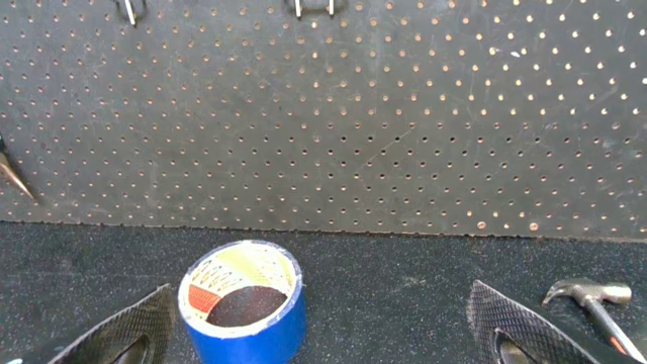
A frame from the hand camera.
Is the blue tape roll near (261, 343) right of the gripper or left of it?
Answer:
Confirmed: left.
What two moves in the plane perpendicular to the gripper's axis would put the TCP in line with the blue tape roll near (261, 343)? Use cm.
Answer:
You'd move 4.1 centimeters to the left and 11.8 centimeters down.
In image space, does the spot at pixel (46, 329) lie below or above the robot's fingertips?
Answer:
The spot at pixel (46, 329) appears below the robot's fingertips in the image.
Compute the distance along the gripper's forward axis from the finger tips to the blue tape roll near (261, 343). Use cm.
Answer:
Roughly 6.6 centimeters ahead of the tips.
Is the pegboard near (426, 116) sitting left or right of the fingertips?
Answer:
The answer is right.
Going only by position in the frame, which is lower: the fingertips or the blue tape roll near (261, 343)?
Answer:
In the frame, the blue tape roll near (261, 343) appears lower than the fingertips.
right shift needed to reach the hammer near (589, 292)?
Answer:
yes
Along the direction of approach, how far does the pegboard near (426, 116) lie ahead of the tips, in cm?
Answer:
22.6 centimeters in the pointing direction.
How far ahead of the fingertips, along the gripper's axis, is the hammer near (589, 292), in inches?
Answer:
It's 4.8 inches.
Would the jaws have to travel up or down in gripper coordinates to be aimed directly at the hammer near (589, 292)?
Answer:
To aim directly at the hammer near (589, 292), the end effector must shift, in its own frame, down.
